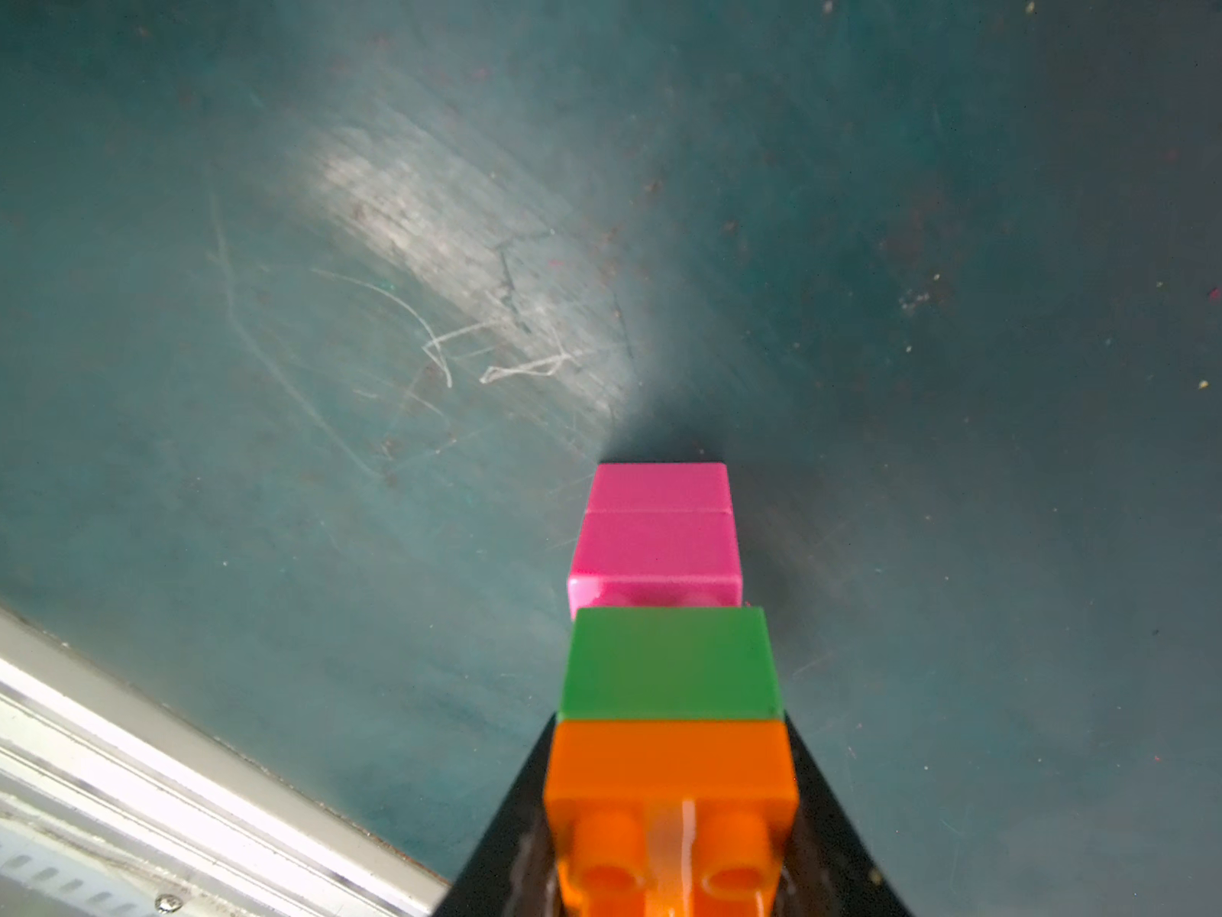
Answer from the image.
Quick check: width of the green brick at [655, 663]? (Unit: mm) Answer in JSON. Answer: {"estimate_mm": 17}
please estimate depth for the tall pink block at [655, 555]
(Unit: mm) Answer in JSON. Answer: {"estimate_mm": 98}
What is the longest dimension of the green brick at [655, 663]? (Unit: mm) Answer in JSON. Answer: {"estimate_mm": 32}
